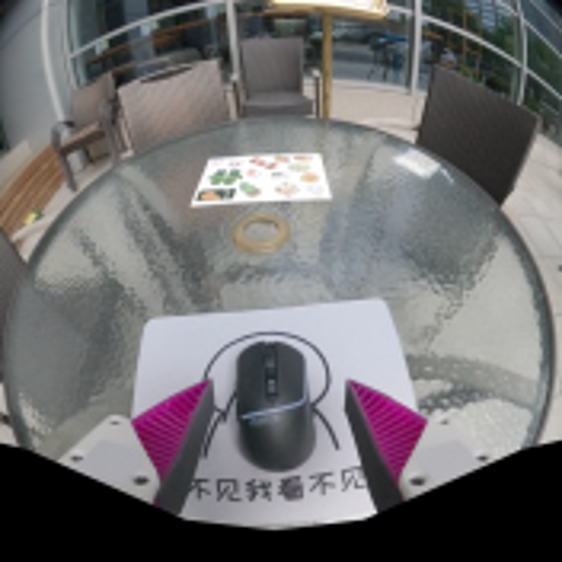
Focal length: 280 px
pixel (x=301, y=154) observed depth - 49.8 centimeters.
depth of pixel (x=196, y=333) - 27.8 centimeters.
pixel (x=333, y=129) camera distance - 57.7 centimeters.
measured depth of pixel (x=167, y=84) - 95.6 centimeters.
depth order pixel (x=164, y=81) vs pixel (x=244, y=55) - farther - Pixel (x=244, y=55).
distance camera to pixel (x=282, y=202) - 40.4 centimeters.
